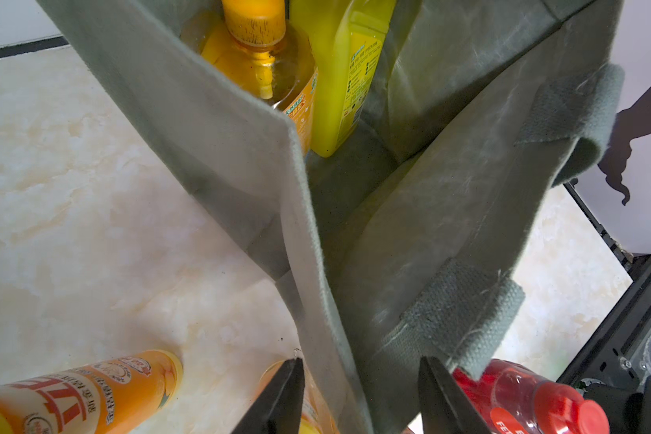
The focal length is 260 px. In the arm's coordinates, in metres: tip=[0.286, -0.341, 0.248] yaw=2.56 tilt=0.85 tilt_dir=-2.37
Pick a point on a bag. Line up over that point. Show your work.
Bag: pixel (462, 89)
Going straight down, the gripper lands at: (311, 344)
Error right in the picture ≈ 0.102 m
Error up in the picture ≈ 0.195 m
Picture right, in the arm's axes = (cos(yaw), sin(yaw)) = (cos(2.56), sin(2.56)) = (-0.836, 0.549)
Picture up, in the arm's axes = (-sin(yaw), cos(yaw)) = (-0.549, -0.836)
Move = error right * picture right + error up * picture up = 0.102 * (-0.836, 0.549) + 0.195 * (-0.549, -0.836) = (-0.192, -0.107) m
Goal = tip + move = (0.286, -0.341) + (-0.192, -0.107) = (0.094, -0.448) m
Distance to move = sqrt((-0.192)^2 + (-0.107)^2) = 0.220 m
Lined up before moving (within 0.02 m)? 0.220 >= 0.02, so no
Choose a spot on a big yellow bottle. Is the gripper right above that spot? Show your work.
Big yellow bottle: pixel (346, 26)
Going straight down, the gripper lands at: (311, 344)
Error right in the picture ≈ 0.000 m
Error up in the picture ≈ 0.227 m
Picture right, in the arm's axes = (cos(yaw), sin(yaw)) = (cos(2.56), sin(2.56)) = (-0.836, 0.549)
Picture up, in the arm's axes = (-sin(yaw), cos(yaw)) = (-0.549, -0.836)
Move = error right * picture right + error up * picture up = 0.000 * (-0.836, 0.549) + 0.227 * (-0.549, -0.836) = (-0.125, -0.190) m
Goal = tip + move = (0.286, -0.341) + (-0.125, -0.190) = (0.161, -0.531) m
Distance to move = sqrt((-0.125)^2 + (-0.190)^2) = 0.227 m
Lined up (within 0.02 m)? 0.227 >= 0.02, so no
